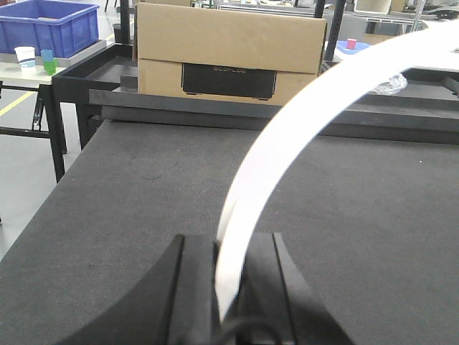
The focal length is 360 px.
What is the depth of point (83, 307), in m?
0.445
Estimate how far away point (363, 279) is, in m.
0.524
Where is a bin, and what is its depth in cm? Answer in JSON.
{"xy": [46, 25], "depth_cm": 129.7}
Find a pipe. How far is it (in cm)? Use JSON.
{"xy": [301, 118], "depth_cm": 9.1}
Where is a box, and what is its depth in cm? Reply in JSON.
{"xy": [229, 47], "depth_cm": 86.4}
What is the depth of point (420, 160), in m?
0.867
